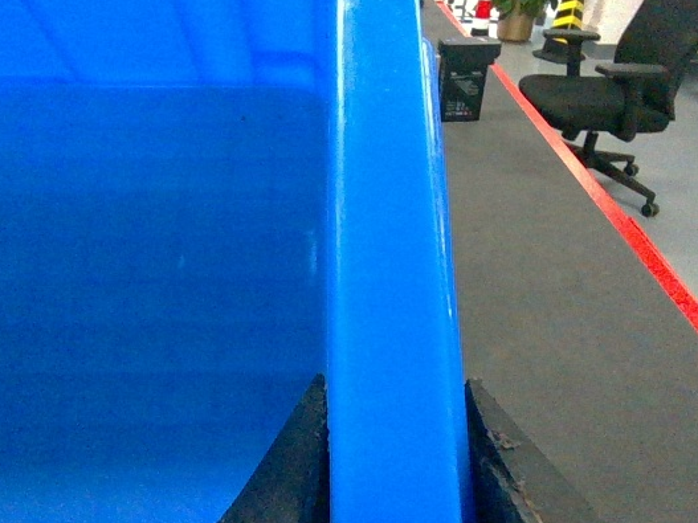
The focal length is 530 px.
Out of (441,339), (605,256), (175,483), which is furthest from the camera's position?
(605,256)

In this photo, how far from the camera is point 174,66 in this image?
0.873 feet

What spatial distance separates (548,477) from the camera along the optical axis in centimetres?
7.4

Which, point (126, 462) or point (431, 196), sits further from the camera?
point (126, 462)

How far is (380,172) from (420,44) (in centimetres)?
3.0

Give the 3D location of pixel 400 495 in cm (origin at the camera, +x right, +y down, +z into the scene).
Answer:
(0.6, 2.9, 6.5)

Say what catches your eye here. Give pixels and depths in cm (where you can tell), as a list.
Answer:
- small black crate (465, 80): 95.0 cm
- office chair (628, 82)

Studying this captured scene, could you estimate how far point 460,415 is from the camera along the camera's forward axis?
2.93 inches

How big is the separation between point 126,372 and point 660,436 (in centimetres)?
42.5

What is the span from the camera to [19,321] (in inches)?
9.33

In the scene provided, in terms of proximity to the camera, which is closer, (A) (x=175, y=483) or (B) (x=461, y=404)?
(B) (x=461, y=404)

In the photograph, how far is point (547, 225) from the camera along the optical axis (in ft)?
2.365

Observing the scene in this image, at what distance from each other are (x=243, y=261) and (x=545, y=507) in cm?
19.5

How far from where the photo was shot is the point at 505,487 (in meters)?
0.070

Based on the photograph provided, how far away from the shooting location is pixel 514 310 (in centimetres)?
57.2

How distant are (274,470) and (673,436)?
478mm

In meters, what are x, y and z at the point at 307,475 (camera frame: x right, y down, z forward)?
(-0.005, 0.029, 0.071)

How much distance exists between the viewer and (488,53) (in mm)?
922
